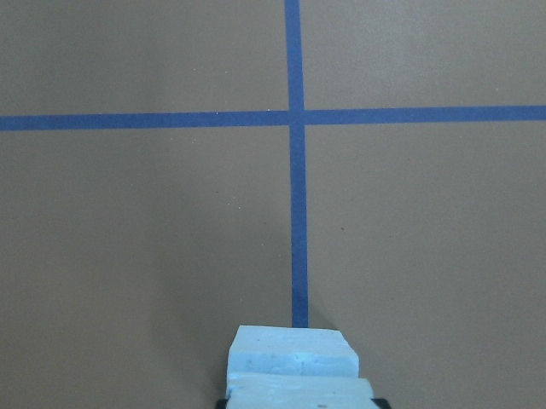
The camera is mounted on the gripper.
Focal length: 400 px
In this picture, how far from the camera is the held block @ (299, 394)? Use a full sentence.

By my estimate, the held block @ (299, 394) is 6.3 in from the camera.

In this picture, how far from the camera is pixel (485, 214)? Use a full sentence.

By my estimate, pixel (485, 214) is 10.0 in from the camera.

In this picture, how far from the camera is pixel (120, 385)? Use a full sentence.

By my estimate, pixel (120, 385) is 9.7 in from the camera.

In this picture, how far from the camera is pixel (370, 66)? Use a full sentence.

By my estimate, pixel (370, 66) is 10.3 in from the camera.

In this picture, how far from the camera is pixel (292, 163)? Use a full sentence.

By my estimate, pixel (292, 163) is 10.1 in from the camera.

